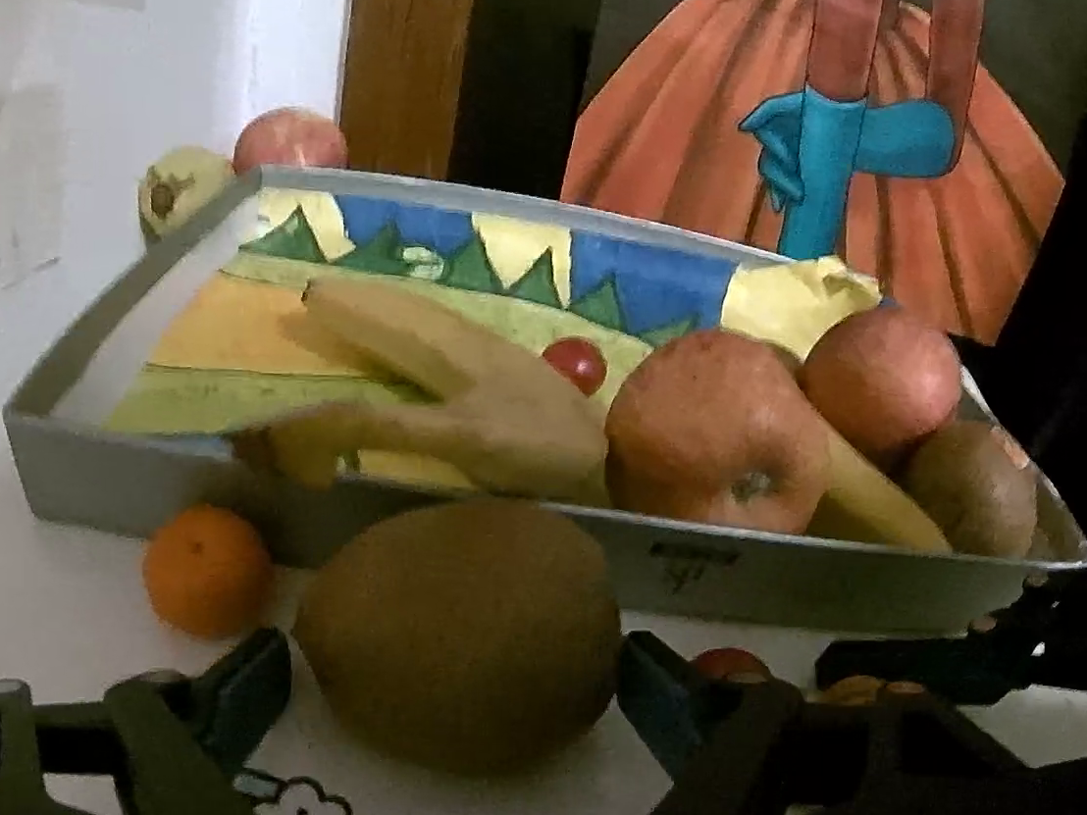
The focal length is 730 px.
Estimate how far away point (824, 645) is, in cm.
18.7
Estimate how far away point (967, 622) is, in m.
0.187
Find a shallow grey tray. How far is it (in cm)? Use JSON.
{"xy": [122, 483], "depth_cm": 17.1}
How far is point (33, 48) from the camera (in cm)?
19.5
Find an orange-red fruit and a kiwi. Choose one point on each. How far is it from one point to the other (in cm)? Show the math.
Orange-red fruit: at (879, 374), depth ≈ 22.0 cm
Kiwi: at (459, 635), depth ≈ 12.7 cm
Gap in the image plane ≈ 15.9 cm
Depth gap = 22.0 - 12.7 = 9.3 cm
Total distance = √(gap in the image plane² + depth gap²) = √(15.9² + 9.3²) = 18.4 cm
